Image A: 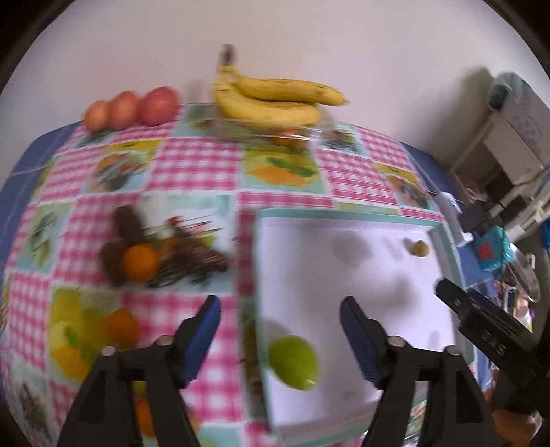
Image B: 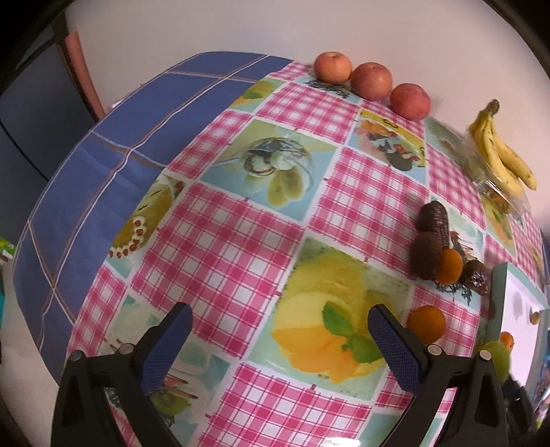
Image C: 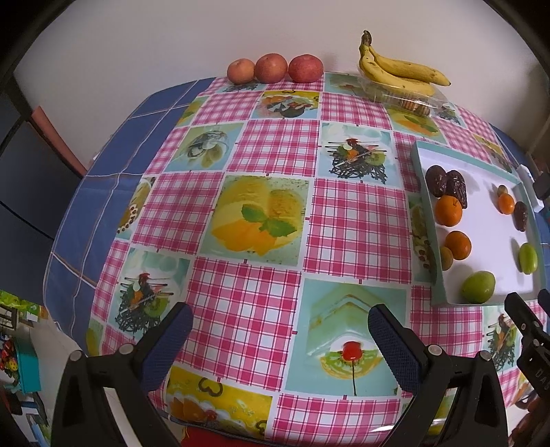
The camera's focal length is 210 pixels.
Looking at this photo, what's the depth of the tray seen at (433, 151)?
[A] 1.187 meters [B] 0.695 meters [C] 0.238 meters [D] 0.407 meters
[C] 0.238 meters

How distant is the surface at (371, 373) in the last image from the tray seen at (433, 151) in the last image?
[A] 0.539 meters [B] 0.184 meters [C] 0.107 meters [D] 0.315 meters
[D] 0.315 meters

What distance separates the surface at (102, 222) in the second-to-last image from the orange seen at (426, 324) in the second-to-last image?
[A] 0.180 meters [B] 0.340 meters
[B] 0.340 meters

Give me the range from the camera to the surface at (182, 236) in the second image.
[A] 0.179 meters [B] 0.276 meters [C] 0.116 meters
[A] 0.179 meters

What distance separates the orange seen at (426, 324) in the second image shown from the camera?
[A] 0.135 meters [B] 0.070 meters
[A] 0.135 meters

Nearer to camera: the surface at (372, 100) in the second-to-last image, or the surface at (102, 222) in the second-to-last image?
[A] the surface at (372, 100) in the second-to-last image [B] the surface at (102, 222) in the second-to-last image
[B] the surface at (102, 222) in the second-to-last image

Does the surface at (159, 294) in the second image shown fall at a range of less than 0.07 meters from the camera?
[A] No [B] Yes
[A] No

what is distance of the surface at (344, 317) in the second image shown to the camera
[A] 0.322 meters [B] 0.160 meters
[B] 0.160 meters

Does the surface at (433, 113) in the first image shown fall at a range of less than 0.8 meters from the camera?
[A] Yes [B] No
[A] Yes

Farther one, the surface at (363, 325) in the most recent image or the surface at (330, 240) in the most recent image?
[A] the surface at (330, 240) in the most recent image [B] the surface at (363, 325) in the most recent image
[A] the surface at (330, 240) in the most recent image

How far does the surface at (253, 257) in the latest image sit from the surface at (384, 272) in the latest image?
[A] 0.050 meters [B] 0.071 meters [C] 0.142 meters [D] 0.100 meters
[C] 0.142 meters

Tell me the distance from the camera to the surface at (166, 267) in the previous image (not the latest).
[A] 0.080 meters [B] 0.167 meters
[B] 0.167 meters

